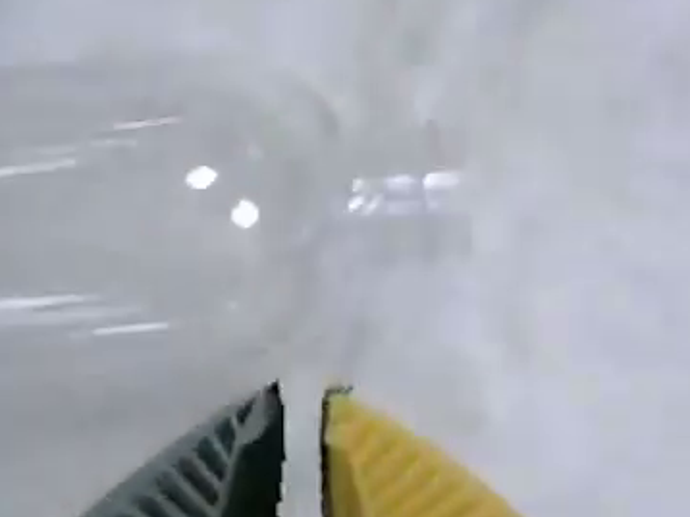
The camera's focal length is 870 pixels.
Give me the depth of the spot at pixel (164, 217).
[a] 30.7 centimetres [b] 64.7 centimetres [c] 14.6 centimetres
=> [c] 14.6 centimetres
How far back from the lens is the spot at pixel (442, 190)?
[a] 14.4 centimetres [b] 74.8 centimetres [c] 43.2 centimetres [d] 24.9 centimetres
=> [a] 14.4 centimetres
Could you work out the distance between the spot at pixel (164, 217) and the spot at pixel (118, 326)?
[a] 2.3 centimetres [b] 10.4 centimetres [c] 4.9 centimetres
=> [a] 2.3 centimetres
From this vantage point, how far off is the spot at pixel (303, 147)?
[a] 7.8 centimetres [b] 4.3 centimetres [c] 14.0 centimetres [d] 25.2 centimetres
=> [c] 14.0 centimetres
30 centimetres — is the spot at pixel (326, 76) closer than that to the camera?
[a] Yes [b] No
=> [a] Yes
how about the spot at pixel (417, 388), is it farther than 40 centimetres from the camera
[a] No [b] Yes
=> [a] No
